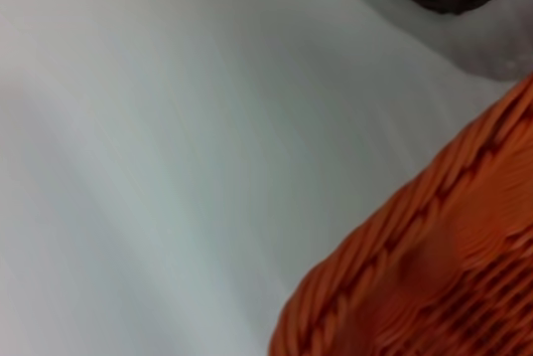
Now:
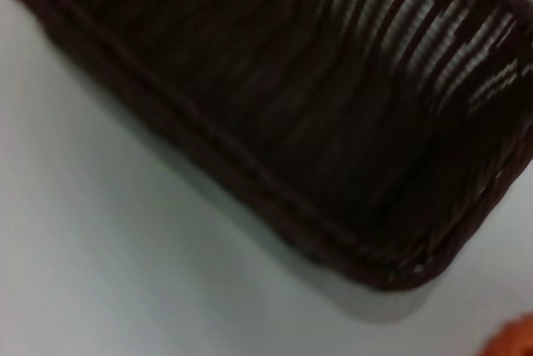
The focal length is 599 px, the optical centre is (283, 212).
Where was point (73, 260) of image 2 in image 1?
[122, 17]
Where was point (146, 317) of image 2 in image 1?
[206, 83]
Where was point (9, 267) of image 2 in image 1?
[52, 25]
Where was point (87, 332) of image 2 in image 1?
[141, 98]
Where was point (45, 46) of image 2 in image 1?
out of view
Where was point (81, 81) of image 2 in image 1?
out of view
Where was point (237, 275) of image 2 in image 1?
[313, 35]
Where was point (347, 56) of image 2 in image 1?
out of view
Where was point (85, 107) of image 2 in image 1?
out of view
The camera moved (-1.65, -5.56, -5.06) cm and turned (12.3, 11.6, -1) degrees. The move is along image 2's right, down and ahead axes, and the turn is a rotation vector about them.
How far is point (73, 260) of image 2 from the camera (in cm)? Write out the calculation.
In image 1: (122, 17)
Lens distortion: small
With the camera's turn undone = (122, 17) rotated by (-12.3, -11.6, 1) degrees = (-4, 139)
Disparity in y = 139 - 260 = -121 px
Pixels from centre = 139 - 212 = -73 px
Depth = (focal length × move down - pixels from centre × move ahead) / disparity = (599 × (-5.56) - (-73) × (-5.06)) / (-121) = (-3330.44 - 369.38) / (-121) = -3699.82 / (-121) = 30.6 cm
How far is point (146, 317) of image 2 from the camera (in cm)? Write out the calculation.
In image 1: (206, 83)
Lens distortion: small
With the camera's turn undone = (206, 83) rotated by (-12.3, -11.6, 1) degrees = (82, 209)
Disparity in y = 209 - 317 = -108 px
Pixels from centre = 209 - 212 = -3 px
Depth = (focal length × move down - pixels from centre × move ahead) / disparity = (599 × (-5.56) - (-3) × (-5.06)) / (-108) = (-3330.44 - 15.18) / (-108) = -3345.62 / (-108) = 31.0 cm
